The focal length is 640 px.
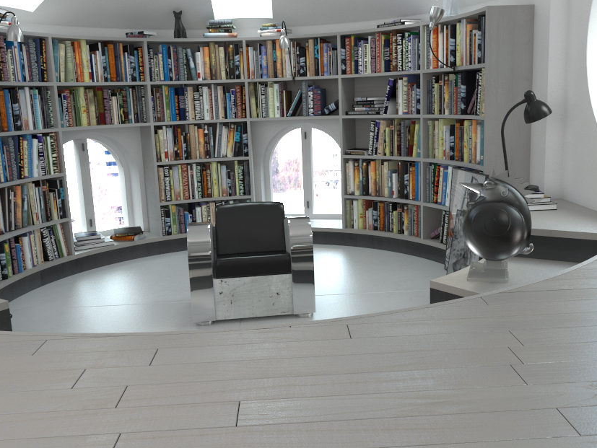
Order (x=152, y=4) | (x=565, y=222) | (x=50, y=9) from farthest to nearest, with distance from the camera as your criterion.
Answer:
(x=152, y=4) → (x=50, y=9) → (x=565, y=222)

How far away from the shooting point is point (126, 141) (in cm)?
633

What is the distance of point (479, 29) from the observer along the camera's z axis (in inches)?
185

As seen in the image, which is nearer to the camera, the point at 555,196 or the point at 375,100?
the point at 555,196

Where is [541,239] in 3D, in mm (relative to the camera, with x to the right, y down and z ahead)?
(1361, 85, 3546)

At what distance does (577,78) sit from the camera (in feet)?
13.7

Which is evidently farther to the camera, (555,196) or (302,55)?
(302,55)

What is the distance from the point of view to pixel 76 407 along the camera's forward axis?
1667 mm

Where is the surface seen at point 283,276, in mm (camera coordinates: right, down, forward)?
(-100, 349, 4247)

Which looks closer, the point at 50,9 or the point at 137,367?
the point at 137,367

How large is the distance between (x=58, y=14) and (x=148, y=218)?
2.08 m

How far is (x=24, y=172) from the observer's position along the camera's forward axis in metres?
5.18

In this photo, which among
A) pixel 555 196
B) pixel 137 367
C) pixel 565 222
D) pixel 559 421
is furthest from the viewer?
pixel 555 196

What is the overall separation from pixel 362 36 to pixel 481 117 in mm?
1848

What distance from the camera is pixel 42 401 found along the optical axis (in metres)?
1.71

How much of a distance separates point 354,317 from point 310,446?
859mm

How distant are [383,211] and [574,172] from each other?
6.93 feet

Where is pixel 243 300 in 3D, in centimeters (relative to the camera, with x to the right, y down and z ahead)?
(-36, 51, 425)

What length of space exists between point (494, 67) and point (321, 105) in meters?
2.05

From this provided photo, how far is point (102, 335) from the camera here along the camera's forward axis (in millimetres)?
2185

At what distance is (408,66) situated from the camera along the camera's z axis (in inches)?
219

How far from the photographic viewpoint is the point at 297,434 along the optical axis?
4.87ft

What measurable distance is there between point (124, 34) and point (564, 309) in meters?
5.17
